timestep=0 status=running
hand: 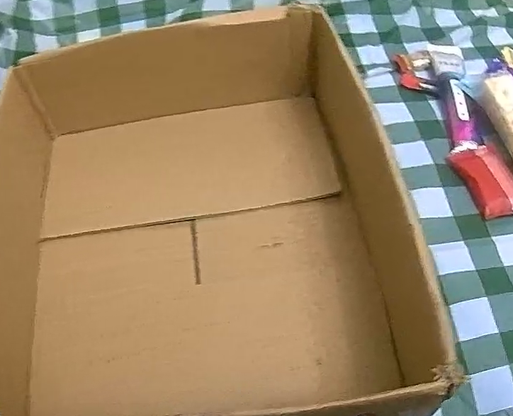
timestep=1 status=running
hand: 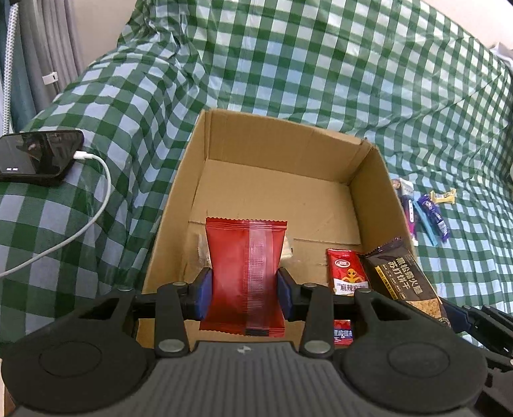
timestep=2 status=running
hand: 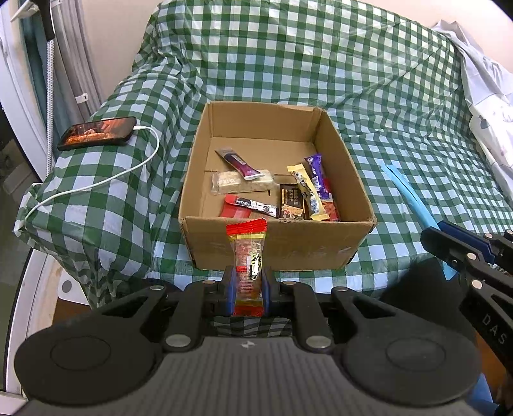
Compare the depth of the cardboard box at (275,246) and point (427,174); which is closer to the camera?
cardboard box at (275,246)
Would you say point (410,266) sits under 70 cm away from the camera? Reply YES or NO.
YES.
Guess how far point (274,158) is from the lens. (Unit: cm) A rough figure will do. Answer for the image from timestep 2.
52
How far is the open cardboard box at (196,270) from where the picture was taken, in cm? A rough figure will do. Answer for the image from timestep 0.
39
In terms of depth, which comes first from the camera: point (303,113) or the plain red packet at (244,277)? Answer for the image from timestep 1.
plain red packet at (244,277)
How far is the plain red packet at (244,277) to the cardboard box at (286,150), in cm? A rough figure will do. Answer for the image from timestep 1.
28
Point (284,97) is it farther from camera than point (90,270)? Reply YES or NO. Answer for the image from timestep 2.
YES.
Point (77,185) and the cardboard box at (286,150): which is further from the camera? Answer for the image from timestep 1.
cardboard box at (286,150)
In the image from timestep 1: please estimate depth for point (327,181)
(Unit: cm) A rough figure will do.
42
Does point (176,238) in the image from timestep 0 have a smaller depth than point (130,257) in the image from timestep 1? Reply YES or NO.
NO.
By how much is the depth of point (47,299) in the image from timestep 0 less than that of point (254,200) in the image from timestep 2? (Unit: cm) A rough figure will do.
6
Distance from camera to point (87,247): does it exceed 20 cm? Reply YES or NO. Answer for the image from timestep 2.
YES.
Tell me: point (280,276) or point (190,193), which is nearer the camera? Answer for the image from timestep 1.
point (280,276)
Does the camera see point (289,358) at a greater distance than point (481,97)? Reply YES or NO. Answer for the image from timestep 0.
NO.
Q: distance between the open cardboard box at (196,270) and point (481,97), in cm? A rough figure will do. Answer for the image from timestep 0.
32
